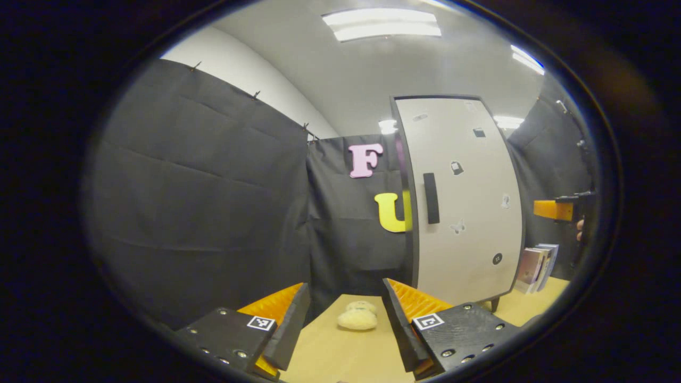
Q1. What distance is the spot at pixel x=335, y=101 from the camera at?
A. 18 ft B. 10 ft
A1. B. 10 ft

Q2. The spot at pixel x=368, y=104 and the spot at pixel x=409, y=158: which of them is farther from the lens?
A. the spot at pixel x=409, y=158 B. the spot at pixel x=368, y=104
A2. B. the spot at pixel x=368, y=104

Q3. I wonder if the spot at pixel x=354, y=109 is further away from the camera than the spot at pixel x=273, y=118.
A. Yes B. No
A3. A. Yes

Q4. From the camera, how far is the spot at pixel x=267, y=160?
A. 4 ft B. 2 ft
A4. A. 4 ft

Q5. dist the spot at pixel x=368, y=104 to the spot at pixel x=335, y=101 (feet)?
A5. 2 ft.

